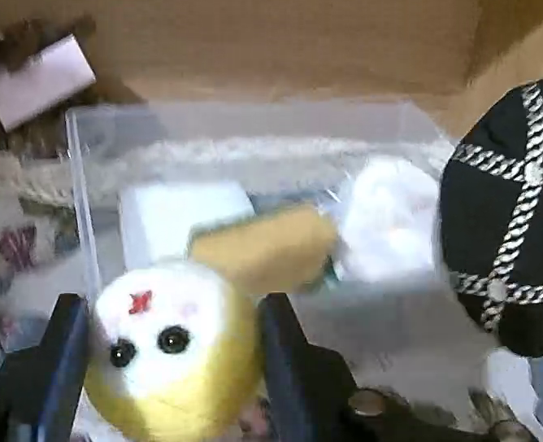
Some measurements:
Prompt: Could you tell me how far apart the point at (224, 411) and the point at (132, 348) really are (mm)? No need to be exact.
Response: 25

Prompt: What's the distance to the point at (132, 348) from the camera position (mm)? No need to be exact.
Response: 108

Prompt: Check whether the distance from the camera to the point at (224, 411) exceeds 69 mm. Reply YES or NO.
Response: YES

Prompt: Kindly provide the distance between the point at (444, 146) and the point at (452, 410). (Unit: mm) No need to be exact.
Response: 181

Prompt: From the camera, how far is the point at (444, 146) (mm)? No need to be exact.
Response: 342

